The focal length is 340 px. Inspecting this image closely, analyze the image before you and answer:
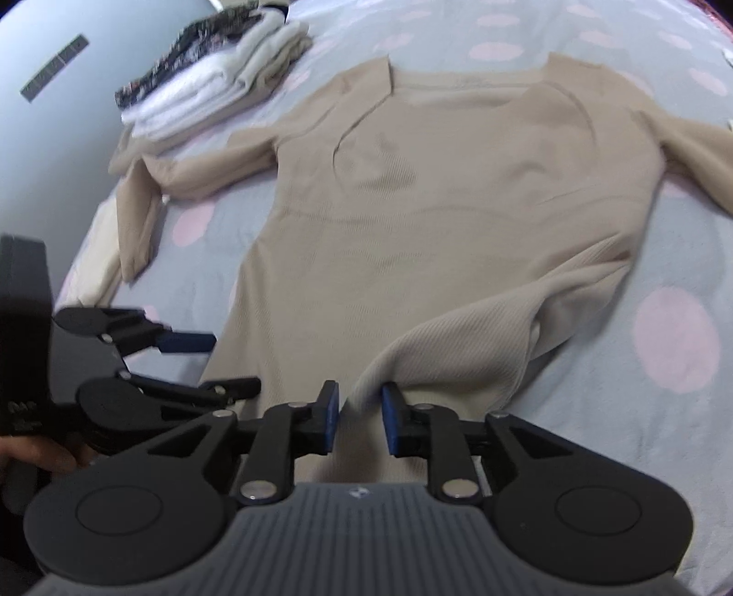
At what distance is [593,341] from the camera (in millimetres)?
160

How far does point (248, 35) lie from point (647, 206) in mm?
576

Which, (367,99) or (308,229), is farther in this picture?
(367,99)

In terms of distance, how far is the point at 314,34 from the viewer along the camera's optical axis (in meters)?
0.58

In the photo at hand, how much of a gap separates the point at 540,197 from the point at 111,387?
0.28 meters

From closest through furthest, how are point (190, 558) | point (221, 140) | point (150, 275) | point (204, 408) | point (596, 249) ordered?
point (190, 558)
point (596, 249)
point (204, 408)
point (150, 275)
point (221, 140)

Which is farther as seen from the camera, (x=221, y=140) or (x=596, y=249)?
(x=221, y=140)

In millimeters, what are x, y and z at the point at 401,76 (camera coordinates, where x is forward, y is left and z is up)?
(337, -45, 273)

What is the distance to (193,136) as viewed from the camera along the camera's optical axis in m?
0.51

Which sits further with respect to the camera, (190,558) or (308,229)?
(308,229)

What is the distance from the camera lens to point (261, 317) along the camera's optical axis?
251 mm

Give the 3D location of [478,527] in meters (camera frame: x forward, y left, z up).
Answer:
(0.044, -0.018, -0.035)

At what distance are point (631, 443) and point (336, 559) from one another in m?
0.18

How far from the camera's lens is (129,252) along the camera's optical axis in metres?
0.36

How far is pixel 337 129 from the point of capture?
30.7 cm

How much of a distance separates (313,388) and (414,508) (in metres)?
0.17

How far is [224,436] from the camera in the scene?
0.07m

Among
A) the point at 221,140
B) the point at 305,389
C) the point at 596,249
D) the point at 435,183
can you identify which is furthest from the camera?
the point at 221,140

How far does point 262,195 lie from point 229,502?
32.6cm

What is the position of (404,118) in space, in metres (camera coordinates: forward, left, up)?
(0.293, -0.040, 0.182)

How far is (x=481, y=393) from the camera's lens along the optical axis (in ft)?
0.44

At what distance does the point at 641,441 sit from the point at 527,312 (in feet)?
0.37

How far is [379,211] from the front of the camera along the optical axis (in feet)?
0.82
